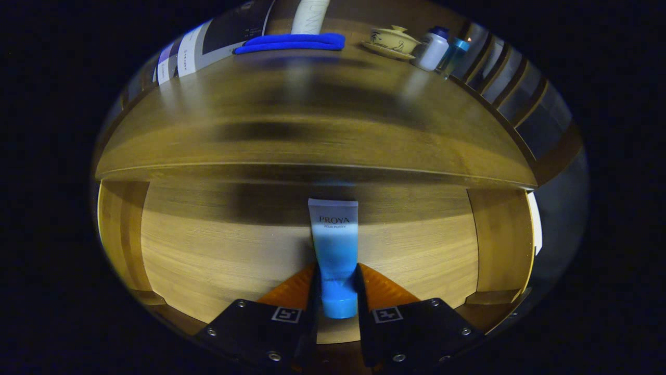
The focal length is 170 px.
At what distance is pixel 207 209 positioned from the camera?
14.3cm

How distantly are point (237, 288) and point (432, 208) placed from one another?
0.802 feet

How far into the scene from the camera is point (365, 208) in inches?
6.93

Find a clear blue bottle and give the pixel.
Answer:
[453,54]

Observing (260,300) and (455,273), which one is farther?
(455,273)

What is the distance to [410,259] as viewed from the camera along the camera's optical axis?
16.3cm

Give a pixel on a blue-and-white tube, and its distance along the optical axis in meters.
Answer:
(334,250), 0.134 meters

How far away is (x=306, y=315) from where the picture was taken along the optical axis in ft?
0.22

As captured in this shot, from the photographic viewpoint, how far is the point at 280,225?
15.3 cm

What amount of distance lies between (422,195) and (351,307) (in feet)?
0.54

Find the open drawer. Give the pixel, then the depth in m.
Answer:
(208, 250), 0.127 m

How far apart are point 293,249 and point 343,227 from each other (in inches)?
2.10

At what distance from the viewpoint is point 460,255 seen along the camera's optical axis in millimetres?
174

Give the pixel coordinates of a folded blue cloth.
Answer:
[291, 42]

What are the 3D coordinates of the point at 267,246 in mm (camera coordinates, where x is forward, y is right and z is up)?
(144, -66, -56)

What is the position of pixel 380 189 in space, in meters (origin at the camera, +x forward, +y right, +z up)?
(0.187, 0.048, 0.006)

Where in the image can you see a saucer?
[388,52]

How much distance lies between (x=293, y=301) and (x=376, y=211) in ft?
0.42

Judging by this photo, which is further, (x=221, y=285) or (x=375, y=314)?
(x=221, y=285)

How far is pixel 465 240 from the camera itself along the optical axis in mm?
184

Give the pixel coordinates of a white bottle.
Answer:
[433, 49]

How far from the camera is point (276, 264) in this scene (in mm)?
139
